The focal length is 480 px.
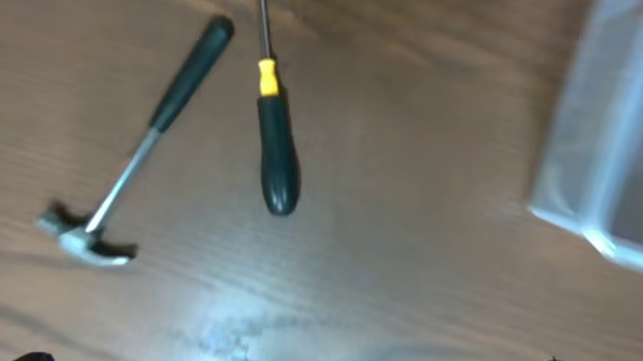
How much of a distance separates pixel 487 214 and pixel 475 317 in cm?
7.1

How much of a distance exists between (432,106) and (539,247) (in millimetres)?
120

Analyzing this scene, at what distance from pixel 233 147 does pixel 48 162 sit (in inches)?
5.02

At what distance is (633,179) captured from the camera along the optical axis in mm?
330

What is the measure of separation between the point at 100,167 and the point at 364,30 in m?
0.199

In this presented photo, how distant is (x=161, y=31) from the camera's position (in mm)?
320

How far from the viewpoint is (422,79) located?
1.066 ft

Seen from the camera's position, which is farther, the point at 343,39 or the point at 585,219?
the point at 343,39

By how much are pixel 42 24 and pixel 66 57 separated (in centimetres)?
2.6

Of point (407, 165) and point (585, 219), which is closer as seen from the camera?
point (585, 219)

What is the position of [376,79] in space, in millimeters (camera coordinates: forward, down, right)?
(324, -66, 36)

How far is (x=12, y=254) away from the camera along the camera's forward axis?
321mm

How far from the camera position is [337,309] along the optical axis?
12.94 inches

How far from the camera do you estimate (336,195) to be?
0.326 metres

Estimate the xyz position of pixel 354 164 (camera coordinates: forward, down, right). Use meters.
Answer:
(0.326, -0.010, 0.021)

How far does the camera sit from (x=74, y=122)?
320 mm

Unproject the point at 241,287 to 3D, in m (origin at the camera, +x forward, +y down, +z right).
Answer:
(0.326, 0.074, -0.055)

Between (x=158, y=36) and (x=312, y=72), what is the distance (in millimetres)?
105

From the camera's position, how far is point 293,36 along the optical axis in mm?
322

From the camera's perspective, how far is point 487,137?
0.327 m

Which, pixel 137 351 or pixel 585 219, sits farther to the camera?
pixel 137 351
